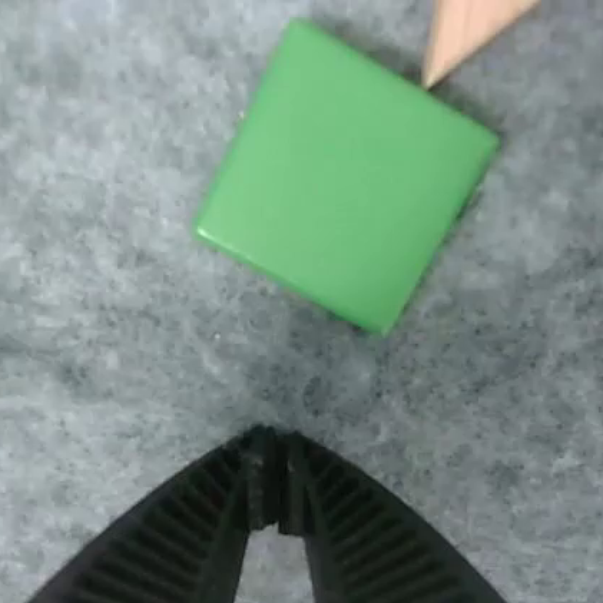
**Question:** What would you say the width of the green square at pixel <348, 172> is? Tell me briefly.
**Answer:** Just about 3.5 cm.

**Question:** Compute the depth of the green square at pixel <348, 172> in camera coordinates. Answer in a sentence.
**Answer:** It's 9.6 cm away.

